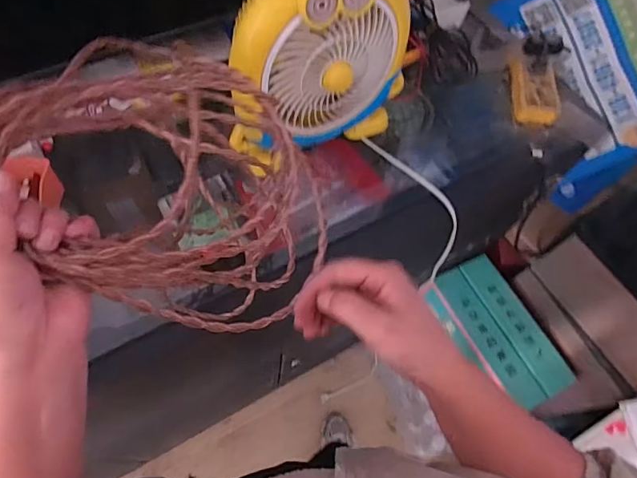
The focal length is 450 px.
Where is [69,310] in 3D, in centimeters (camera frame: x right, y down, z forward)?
(-14.7, 4.2, 25.5)

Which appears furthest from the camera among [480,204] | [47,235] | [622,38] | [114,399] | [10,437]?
[622,38]

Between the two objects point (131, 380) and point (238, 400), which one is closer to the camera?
point (131, 380)

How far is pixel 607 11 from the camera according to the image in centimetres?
90.4

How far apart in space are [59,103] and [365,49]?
0.364 meters

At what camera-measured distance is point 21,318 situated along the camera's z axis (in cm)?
23.2

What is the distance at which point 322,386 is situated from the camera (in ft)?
4.434

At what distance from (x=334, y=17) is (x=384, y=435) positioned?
1.132m

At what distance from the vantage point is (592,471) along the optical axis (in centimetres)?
33.4

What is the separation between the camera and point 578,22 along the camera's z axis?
91.0 cm

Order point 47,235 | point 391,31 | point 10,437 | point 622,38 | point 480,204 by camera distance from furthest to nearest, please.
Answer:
1. point 622,38
2. point 480,204
3. point 391,31
4. point 47,235
5. point 10,437

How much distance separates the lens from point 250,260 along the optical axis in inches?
15.99

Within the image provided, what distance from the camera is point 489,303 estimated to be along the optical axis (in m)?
1.065

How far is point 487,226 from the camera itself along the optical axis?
0.914 m

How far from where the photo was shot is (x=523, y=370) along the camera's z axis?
3.308 feet

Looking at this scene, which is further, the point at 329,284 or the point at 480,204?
the point at 480,204

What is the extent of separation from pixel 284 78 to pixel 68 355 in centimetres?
41.0

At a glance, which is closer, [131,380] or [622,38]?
[131,380]

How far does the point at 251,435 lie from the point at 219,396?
17.30 inches

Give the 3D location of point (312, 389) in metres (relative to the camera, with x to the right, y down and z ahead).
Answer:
(-0.020, 0.448, 1.352)

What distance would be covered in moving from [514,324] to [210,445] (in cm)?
87.1

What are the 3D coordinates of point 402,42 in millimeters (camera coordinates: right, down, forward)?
(106, -252, 589)

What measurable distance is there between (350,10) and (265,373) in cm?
75.6
